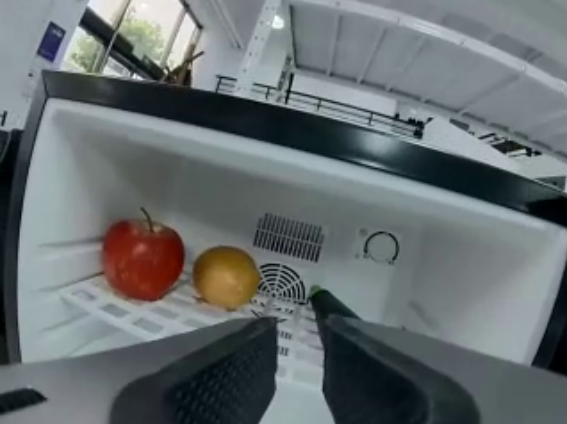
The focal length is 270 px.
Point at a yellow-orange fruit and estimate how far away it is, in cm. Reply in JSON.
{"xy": [227, 275], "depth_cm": 24.0}
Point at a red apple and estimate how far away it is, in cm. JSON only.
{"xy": [139, 257], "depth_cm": 20.8}
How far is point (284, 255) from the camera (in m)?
0.344
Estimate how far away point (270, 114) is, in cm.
14.0
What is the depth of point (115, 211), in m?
0.244
